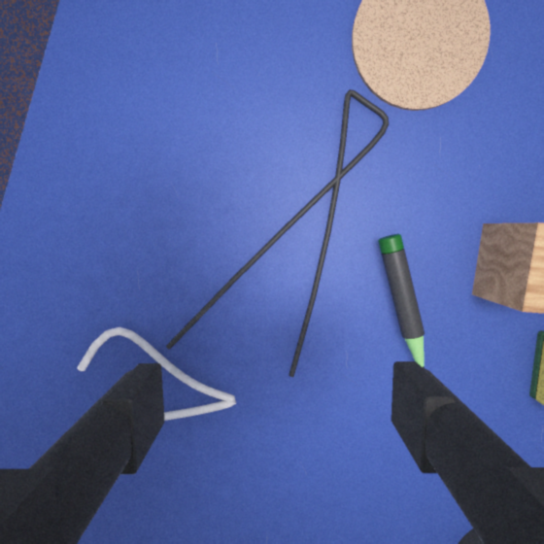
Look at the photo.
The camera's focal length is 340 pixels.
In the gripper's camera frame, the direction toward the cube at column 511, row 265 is up.
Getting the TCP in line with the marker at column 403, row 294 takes 9 cm to the right and 1 cm up.
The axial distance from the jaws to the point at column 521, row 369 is 15 cm.
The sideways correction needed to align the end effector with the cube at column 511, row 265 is 16 cm to the right.
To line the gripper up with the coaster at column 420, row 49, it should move 10 cm to the right and 18 cm up.
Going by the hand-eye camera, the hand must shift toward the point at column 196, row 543 down.
